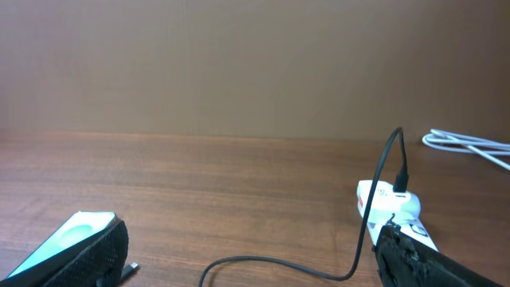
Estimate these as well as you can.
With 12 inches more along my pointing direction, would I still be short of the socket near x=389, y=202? nope
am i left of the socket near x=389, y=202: yep
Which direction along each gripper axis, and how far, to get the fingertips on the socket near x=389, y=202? 6.7 inches to the right / 5.2 inches down / 7.6 inches forward
